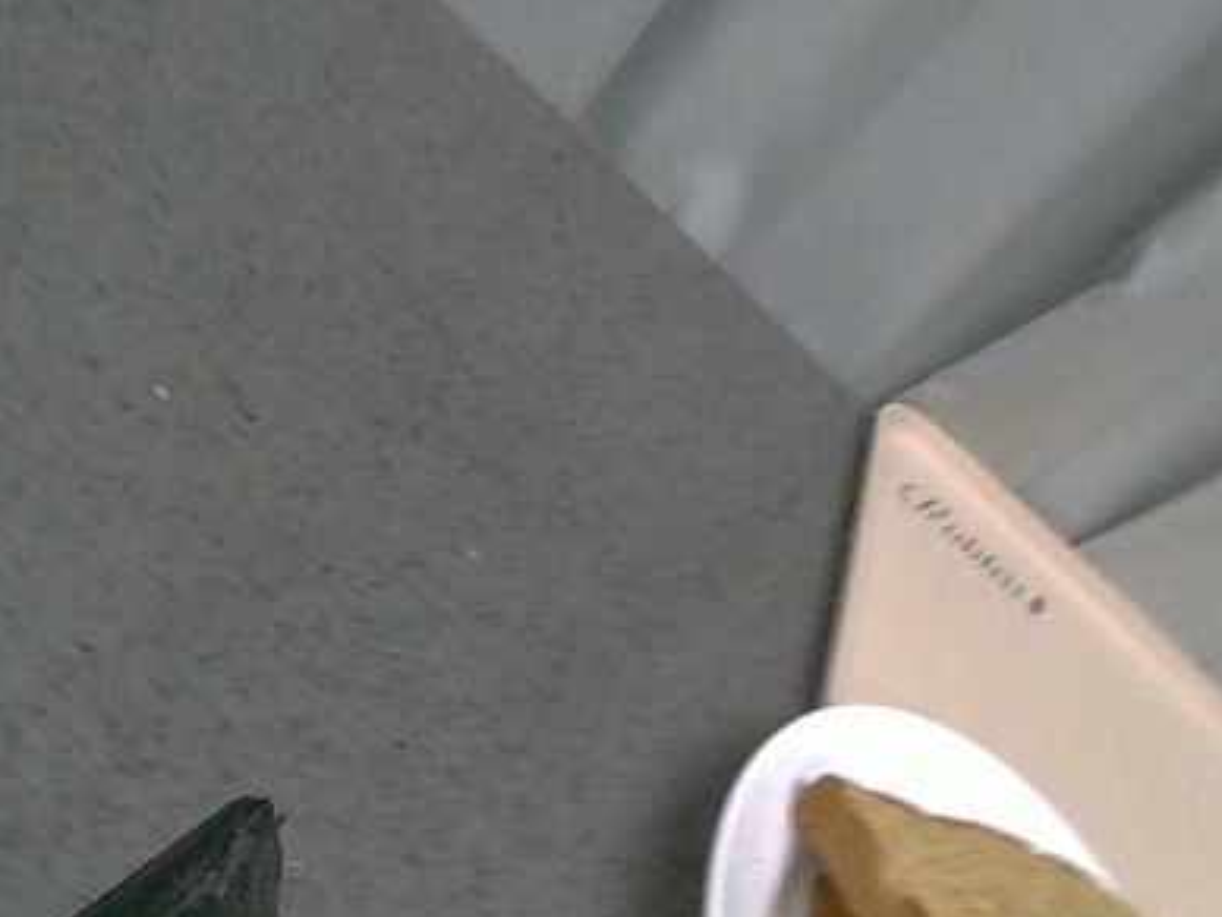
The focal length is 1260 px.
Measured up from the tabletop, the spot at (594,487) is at 0.0 inches.
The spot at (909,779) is 1.0 inches above the tabletop.
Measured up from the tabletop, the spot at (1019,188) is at 4.9 inches.
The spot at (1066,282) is 4.3 inches above the tabletop.
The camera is 9.8 inches above the tabletop.
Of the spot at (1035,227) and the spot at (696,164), the spot at (1035,227) is higher.
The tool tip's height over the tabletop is 7.4 inches.
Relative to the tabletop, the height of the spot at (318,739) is 0.0 inches.
